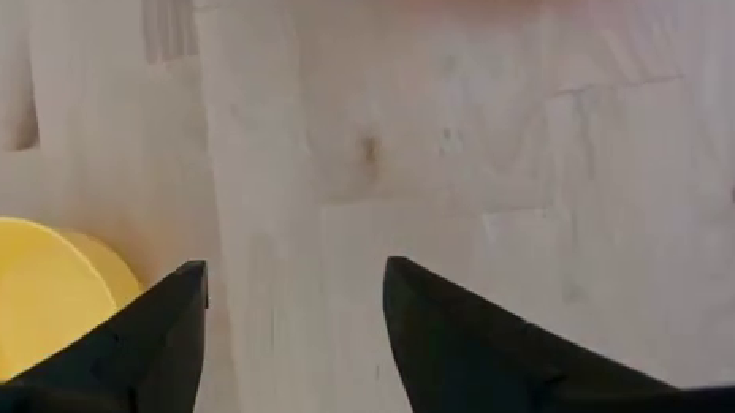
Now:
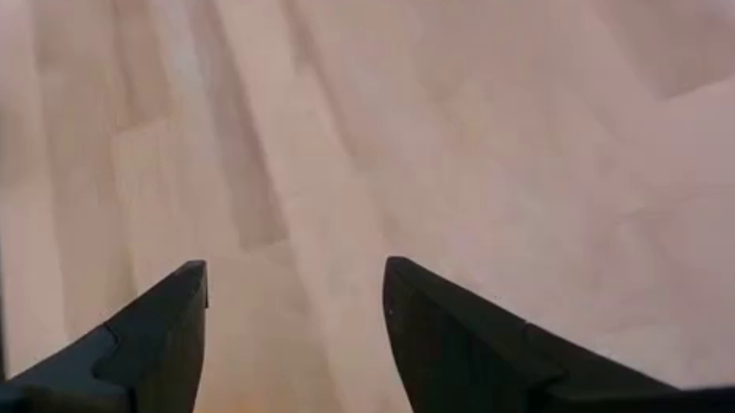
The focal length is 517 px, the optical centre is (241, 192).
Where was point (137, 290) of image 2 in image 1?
[35, 88]
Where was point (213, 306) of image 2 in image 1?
[109, 117]
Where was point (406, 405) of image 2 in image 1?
[280, 245]
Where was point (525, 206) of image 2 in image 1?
[458, 60]
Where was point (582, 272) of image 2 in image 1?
[492, 145]
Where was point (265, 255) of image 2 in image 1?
[169, 70]
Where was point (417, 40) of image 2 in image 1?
out of view
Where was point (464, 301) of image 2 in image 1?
on the gripper
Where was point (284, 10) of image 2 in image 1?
out of view
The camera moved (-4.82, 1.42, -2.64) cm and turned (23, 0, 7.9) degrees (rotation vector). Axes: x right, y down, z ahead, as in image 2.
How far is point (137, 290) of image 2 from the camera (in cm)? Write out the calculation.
Same point in image 1: (35, 88)
Lens distortion: small
Without the rotation = (35, 88) rotated by (-23, 0, -7.9) degrees = (35, 328)
Parallax in x = 35 - 137 = -102 px
Pixels from centre = 35 - 241 = -206 px
Depth = (focal length * move right - pixels from centre * move ahead) / parallax = (517 * (-4.82) - (-206) * (-2.64)) / (-102) = (-2491.94 - 543.84) / (-102) = -3035.78 / (-102) = 29.8 cm
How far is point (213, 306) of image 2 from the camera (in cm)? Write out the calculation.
Same point in image 1: (109, 117)
Lens distortion: small
Without the rotation = (109, 117) rotated by (-23, 0, -7.9) degrees = (110, 347)
Parallax in x = 110 - 213 = -103 px
Pixels from centre = 110 - 241 = -131 px
Depth = (focal length * move right - pixels from centre * move ahead) / parallax = (517 * (-4.82) - (-131) * (-2.64)) / (-103) = (-2491.94 - 345.84) / (-103) = -2837.78 / (-103) = 27.6 cm
